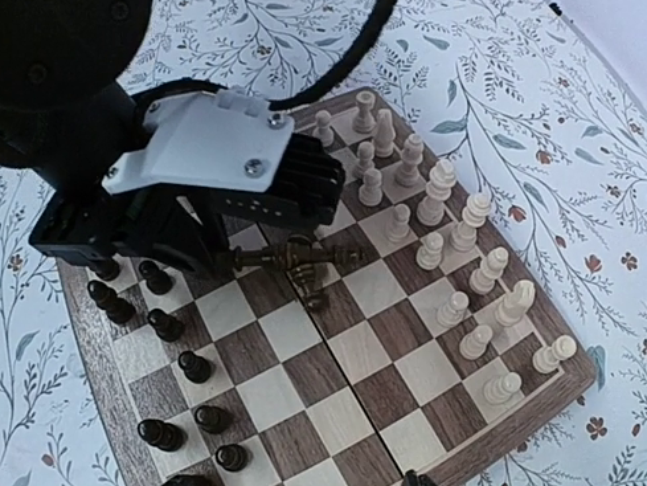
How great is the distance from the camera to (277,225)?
0.18 meters

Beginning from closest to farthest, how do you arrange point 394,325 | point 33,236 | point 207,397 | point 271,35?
point 33,236, point 207,397, point 394,325, point 271,35

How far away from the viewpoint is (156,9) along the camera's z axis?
493 millimetres

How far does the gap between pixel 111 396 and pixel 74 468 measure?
6.4 centimetres

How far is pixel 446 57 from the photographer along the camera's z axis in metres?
0.43

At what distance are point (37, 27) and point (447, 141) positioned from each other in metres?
0.34

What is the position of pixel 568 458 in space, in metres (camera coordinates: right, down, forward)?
(0.164, 0.137, 0.243)

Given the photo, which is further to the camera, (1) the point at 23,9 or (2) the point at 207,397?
(2) the point at 207,397

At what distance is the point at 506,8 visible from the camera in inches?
19.40

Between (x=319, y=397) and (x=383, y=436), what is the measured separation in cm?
4.2

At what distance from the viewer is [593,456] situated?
24.3 centimetres

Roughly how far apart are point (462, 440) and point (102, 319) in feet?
0.77

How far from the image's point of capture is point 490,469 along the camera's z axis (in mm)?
243

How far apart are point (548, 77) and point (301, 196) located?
1.297 feet

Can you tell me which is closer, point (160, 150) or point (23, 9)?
point (23, 9)

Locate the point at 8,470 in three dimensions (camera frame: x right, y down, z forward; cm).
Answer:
(-21.8, 15.7, 23.2)

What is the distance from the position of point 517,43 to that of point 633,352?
353 mm

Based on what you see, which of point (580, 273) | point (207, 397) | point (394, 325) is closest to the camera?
point (207, 397)

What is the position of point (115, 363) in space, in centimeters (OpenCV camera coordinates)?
(-12.8, 7.4, 25.1)

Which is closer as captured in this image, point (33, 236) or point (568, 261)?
point (33, 236)

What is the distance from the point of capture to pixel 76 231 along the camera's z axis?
17.7 cm

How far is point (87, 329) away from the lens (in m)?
0.26

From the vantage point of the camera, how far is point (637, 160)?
370 mm
